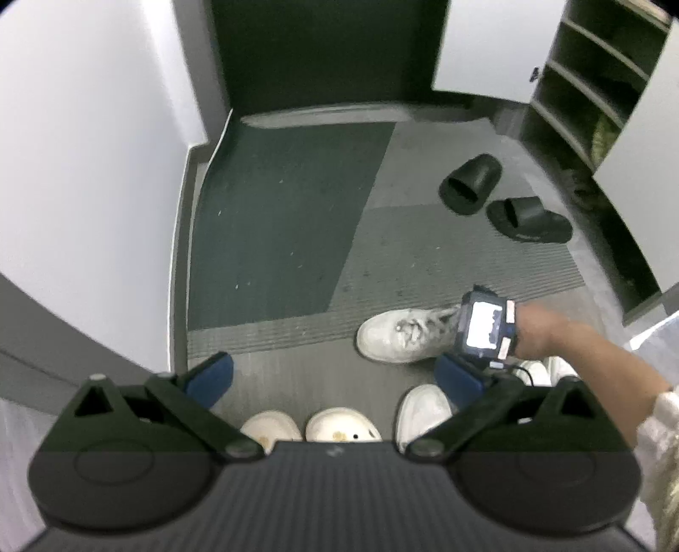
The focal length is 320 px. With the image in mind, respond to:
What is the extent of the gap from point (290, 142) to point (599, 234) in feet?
3.409

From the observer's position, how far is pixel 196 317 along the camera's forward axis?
1.982ft

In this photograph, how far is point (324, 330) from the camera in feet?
1.999

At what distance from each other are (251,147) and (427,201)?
1.709 feet

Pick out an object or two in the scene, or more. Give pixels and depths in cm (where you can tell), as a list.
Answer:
- open shoe cabinet (594, 97)
- dark green mat (288, 212): 74.0 cm

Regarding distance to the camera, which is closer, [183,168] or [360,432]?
[360,432]

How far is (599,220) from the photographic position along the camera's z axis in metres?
0.798

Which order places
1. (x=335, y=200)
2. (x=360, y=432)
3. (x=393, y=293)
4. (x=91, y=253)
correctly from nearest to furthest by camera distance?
(x=91, y=253)
(x=360, y=432)
(x=393, y=293)
(x=335, y=200)

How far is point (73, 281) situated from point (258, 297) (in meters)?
0.397

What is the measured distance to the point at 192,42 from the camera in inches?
20.49

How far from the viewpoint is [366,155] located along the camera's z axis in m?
0.848

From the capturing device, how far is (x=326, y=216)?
73.8cm

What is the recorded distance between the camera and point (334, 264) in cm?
67.9

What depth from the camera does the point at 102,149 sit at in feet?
1.111

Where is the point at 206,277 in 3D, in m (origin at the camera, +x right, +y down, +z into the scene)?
(-0.286, -0.008, 0.648)

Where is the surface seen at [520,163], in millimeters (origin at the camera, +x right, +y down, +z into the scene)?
(621, -402, 894)

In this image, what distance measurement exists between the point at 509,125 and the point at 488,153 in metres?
0.194
